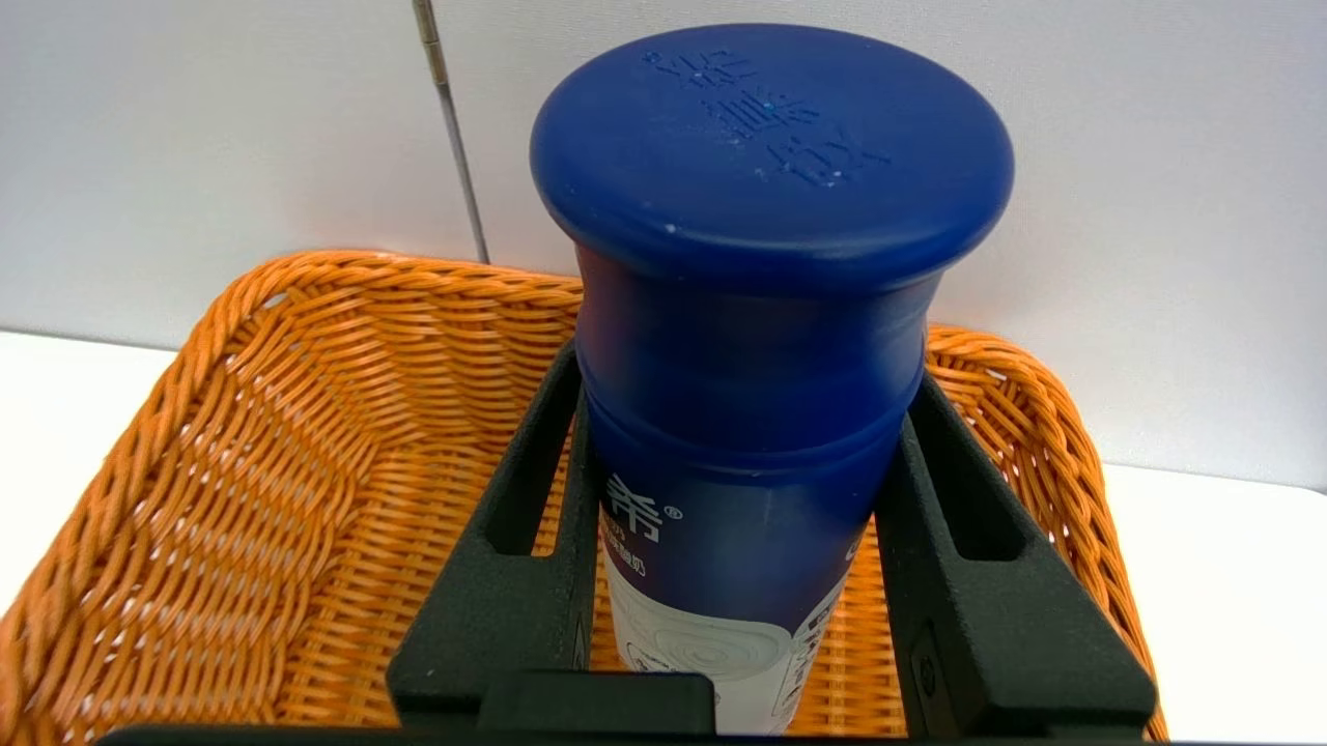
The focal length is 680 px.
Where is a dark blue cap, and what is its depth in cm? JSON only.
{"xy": [771, 159], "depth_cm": 6.6}
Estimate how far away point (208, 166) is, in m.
0.232
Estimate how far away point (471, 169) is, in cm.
22.2
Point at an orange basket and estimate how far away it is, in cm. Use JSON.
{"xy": [228, 586], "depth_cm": 21.7}
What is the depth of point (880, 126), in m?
0.070
